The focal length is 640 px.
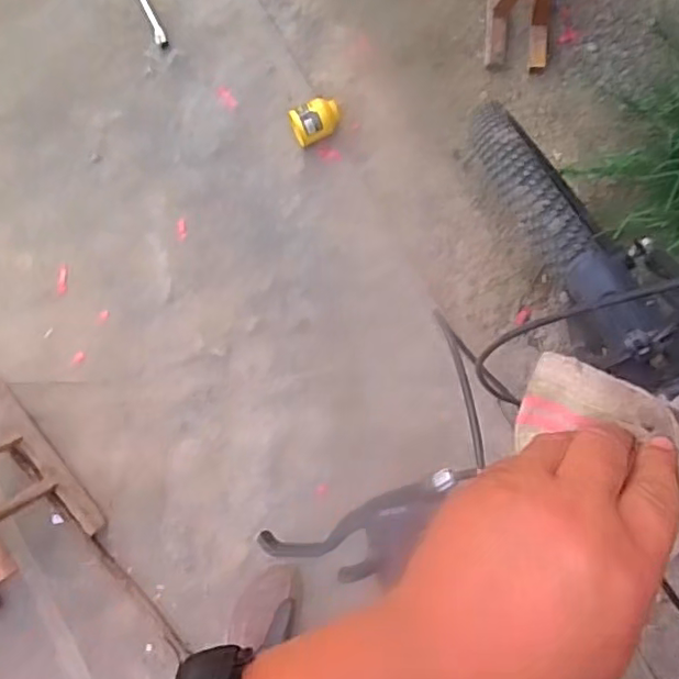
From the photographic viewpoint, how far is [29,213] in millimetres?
1103

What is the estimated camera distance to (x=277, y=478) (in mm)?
1061

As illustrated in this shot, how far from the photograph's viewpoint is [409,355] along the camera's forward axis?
106.8 cm

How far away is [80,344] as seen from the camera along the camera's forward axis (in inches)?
42.81

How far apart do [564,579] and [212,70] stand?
3.613 feet

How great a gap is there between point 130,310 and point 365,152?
0.48 meters

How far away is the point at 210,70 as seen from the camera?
1130mm

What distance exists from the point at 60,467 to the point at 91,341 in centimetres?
21.3

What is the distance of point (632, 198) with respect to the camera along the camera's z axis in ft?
3.57

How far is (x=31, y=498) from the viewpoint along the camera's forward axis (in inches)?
40.60

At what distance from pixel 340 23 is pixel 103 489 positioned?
2.946ft

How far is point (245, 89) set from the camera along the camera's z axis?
3.699ft

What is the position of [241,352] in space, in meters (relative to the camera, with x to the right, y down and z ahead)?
(-0.165, 0.021, 1.077)

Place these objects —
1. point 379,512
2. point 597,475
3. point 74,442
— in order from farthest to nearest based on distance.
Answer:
point 74,442 > point 379,512 > point 597,475

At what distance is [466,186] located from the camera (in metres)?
1.09

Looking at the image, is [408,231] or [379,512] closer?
[379,512]

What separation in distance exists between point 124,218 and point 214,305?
8.59 inches

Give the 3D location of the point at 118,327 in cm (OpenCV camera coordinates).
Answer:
(-37.5, -2.0, 108.6)

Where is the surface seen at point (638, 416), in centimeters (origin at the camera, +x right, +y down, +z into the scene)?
(13.8, 3.6, 29.6)

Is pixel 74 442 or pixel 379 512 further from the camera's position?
pixel 74 442

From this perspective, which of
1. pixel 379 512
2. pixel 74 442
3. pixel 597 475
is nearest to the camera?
pixel 597 475

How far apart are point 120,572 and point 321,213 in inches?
26.82

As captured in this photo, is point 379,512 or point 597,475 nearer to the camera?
point 597,475
